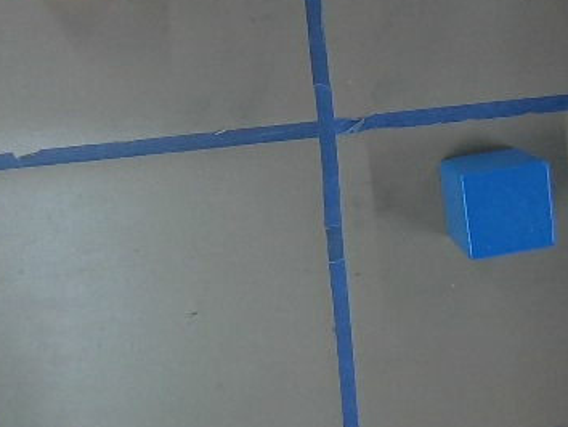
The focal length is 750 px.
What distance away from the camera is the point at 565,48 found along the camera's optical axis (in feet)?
1.450

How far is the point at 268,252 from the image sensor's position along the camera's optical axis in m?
0.467

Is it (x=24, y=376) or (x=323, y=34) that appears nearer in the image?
(x=323, y=34)

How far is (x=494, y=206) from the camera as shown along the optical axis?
1.354 feet

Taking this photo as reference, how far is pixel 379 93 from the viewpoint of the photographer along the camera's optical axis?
17.53 inches

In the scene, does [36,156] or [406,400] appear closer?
[36,156]

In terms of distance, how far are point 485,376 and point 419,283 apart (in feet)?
0.255

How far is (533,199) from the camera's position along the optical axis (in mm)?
412

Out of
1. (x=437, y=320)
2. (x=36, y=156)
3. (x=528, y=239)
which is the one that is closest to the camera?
(x=528, y=239)

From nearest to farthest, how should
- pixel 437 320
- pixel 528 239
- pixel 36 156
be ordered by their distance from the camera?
pixel 528 239
pixel 36 156
pixel 437 320

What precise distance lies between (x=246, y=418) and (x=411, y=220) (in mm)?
168

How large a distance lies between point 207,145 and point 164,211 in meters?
0.049

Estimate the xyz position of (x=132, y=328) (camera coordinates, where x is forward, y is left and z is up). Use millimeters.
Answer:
(476, 97, -73)

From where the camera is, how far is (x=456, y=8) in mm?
435

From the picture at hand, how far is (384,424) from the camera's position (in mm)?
497

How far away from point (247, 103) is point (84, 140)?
102mm

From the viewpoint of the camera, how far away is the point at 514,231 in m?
0.416

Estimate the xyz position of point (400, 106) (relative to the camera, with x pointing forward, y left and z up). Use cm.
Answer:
(44.7, -7.0, 6.4)

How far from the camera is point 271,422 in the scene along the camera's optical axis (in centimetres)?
49.4

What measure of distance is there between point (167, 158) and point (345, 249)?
0.124 meters

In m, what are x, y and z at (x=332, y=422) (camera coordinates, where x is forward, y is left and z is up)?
(0.495, -0.032, -0.137)

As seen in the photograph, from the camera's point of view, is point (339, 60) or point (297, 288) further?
point (297, 288)

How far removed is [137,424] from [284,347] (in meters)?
0.110
